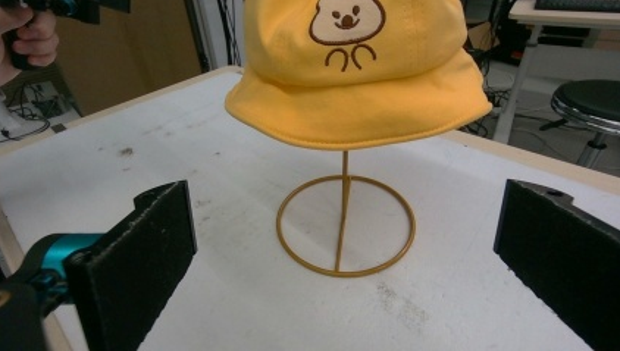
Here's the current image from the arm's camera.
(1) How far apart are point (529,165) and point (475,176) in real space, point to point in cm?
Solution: My estimate is 9.3 cm.
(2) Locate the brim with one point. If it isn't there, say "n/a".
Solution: (359,127)
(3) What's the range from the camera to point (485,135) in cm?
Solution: Approximately 166.0 cm.
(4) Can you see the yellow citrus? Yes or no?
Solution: no
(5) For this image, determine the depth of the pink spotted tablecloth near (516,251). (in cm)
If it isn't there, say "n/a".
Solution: n/a
